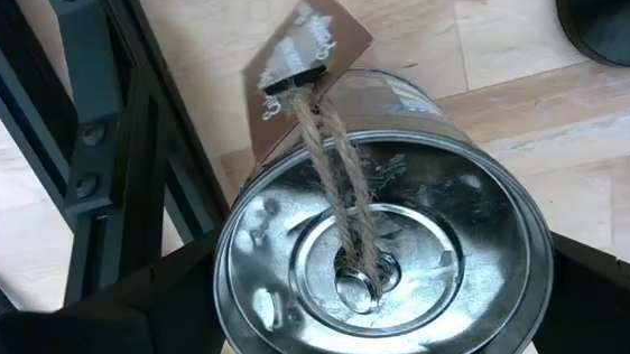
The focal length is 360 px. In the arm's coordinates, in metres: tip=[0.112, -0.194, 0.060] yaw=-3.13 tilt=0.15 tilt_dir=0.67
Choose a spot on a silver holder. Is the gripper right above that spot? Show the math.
Silver holder: at (383, 258)
Where the gripper would land: (364, 229)
Error right in the picture ≈ 0.005 m
Error up in the picture ≈ 0.013 m, ignoring height (the point only appears below the landing spot because of the viewpoint)
Picture right, in the arm's axes = (cos(yaw), sin(yaw)) = (cos(-3.13), sin(-3.13)) = (-1.000, -0.012)
Picture up, in the arm's axes = (-sin(yaw), cos(yaw)) = (0.012, -1.000)
Move = error right × picture right + error up × picture up = 0.005 × (-1.000, -0.012) + 0.013 × (0.012, -1.000) = (-0.005, -0.013) m
Goal = tip + move = (0.112, -0.194) + (-0.005, -0.013) = (0.107, -0.207) m
Distance to move = √((-0.005)² + (-0.013)²) = 0.014 m
Lined up (within 0.02 m)? 0.014 < 0.02, so yes
